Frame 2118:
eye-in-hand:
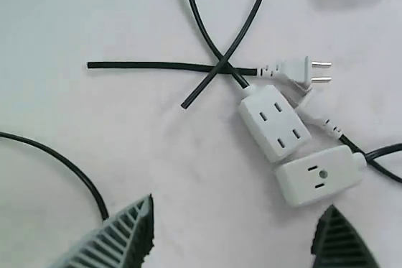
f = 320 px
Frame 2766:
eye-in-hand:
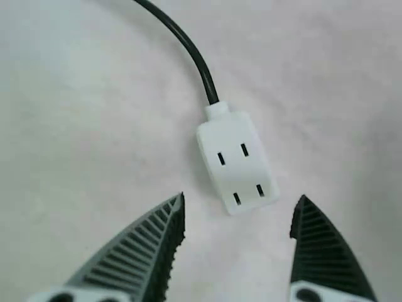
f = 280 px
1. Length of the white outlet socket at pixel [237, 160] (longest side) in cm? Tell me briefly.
Probably 5.6 cm.
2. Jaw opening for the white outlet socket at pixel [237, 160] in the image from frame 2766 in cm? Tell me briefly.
It measures about 2.8 cm.
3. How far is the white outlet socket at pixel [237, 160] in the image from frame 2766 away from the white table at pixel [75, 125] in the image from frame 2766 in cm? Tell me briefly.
Close to 9.3 cm.
